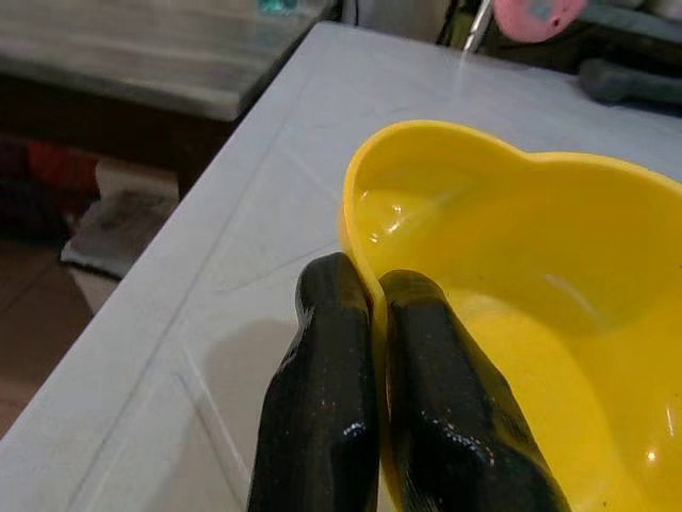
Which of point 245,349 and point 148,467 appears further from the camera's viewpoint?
point 245,349

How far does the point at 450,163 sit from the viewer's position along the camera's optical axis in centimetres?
12.3

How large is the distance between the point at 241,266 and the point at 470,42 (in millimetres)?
547

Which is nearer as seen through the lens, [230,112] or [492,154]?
[492,154]

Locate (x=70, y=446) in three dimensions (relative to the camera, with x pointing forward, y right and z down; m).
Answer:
(0.122, -0.078, 0.055)

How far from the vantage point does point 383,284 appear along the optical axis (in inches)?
3.45

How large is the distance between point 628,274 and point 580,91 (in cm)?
49.8

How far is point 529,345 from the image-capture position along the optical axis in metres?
0.144

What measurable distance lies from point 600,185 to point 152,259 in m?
0.168

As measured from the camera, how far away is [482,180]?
0.128 m

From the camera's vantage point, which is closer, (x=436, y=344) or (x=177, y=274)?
(x=436, y=344)

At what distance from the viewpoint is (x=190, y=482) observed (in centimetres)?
12.1

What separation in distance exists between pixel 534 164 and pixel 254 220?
13.8 cm

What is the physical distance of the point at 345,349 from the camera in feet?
0.210

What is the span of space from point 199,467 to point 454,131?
11.9 cm

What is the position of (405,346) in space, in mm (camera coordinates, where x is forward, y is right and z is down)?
(67, 10, 14)

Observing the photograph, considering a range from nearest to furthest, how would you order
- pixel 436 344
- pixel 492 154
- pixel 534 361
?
pixel 436 344 → pixel 492 154 → pixel 534 361

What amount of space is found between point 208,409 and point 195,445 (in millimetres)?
12

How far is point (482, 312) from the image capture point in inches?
5.76

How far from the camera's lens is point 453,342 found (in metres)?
0.066

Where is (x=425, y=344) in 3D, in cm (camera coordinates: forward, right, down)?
(6.6, 1.3, 1.4)

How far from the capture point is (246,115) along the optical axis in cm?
30.5

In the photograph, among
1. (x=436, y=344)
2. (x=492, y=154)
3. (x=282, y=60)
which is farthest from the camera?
(x=282, y=60)
